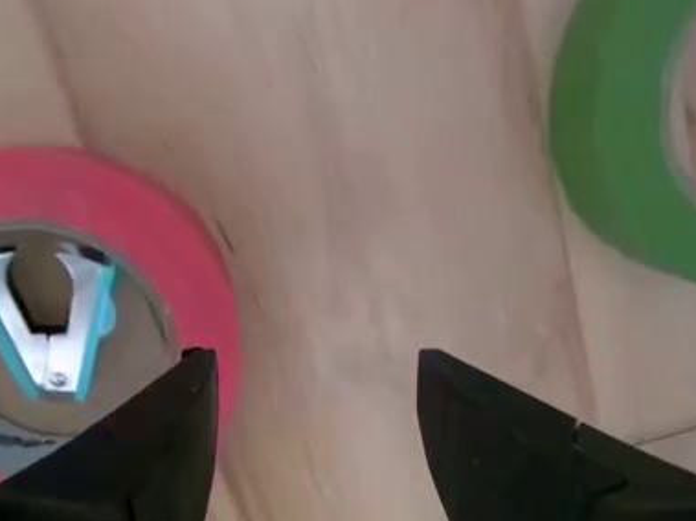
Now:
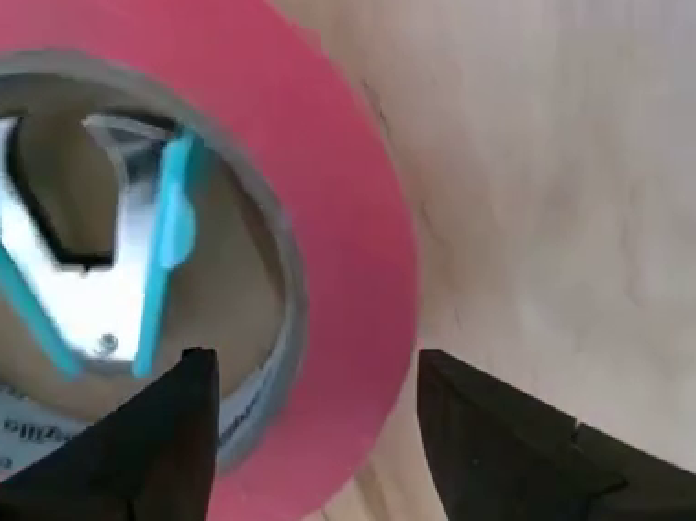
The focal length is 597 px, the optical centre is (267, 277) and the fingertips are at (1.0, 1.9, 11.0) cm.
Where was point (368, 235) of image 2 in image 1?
[215, 321]
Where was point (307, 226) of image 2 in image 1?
[181, 316]
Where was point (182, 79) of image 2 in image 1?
[115, 236]
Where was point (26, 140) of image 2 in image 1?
[15, 263]
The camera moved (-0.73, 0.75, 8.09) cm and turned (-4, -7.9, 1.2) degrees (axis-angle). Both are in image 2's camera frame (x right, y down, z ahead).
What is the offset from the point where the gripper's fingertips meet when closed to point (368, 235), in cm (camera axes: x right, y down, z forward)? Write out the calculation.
Match in image 1: (215, 321)
Lens distortion: small
With the camera's turn undone = (215, 321) rotated by (4, 7.9, -1.2) degrees = (298, 279)
Disparity in x = 298 - 368 = -70 px
Pixels from centre = 298 - 267 = 31 px
Depth = (focal length * move right - pixels from centre * move ahead) / disparity = (597 * (-0.73) - 31 * 8.09) / (-70) = (-435.81 - 250.79) / (-70) = -686.6 / (-70) = 9.8 cm
Right of the camera = (x - centre x) * depth / focal length = (368 - 267) * 9.8 / 597 = 1.7 cm
Down from the camera = (y - centre y) * depth / focal length = (235 - 277) * 9.8 / 597 = -0.7 cm
Offset = (right, down, depth) - fingertips = (1.7, -0.7, 9.8) - (1.0, 1.9, 11.0) = (0.7, -2.6, -1.2) cm
Would the fingertips close on that exact spot? no
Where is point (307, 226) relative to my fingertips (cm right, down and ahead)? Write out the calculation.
Match in image 1: (181, 316)
Lens distortion: small
With the camera's turn undone = (181, 316) rotated by (4, 7.9, -1.2) degrees = (264, 275)
Disparity in y = 275 - 226 = 49 px
Pixels from centre = 275 - 277 = -2 px
Depth = (focal length * move down - pixels from centre * move ahead) / disparity = (597 * 0.75 - (-2) * 8.09) / 49 = (447.75 - (-16.18)) / 49 = 463.93 / 49 = 9.5 cm
Right of the camera = (x - centre x) * depth / focal length = (307 - 267) * 9.5 / 597 = 0.6 cm
Down from the camera = (y - centre y) * depth / focal length = (226 - 277) * 9.5 / 597 = -0.8 cm
Offset = (right, down, depth) - fingertips = (0.6, -0.8, 9.5) - (1.0, 1.9, 11.0) = (-0.4, -2.7, -1.5) cm
Would the fingertips close on that exact spot? no
